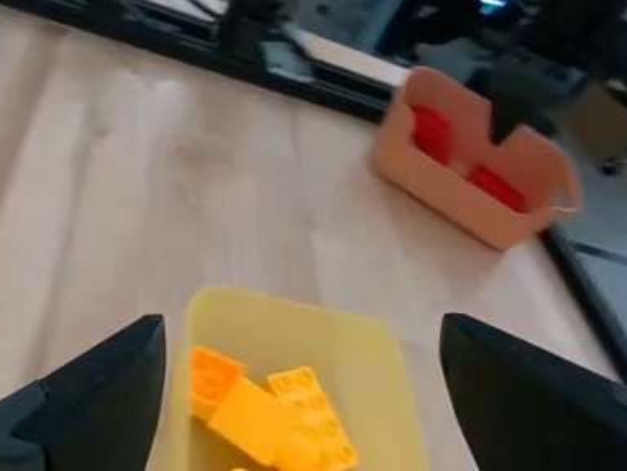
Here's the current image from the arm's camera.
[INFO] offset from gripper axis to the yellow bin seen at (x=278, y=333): right: 1 centimetre / down: 10 centimetres
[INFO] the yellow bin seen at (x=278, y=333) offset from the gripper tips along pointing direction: 17 centimetres
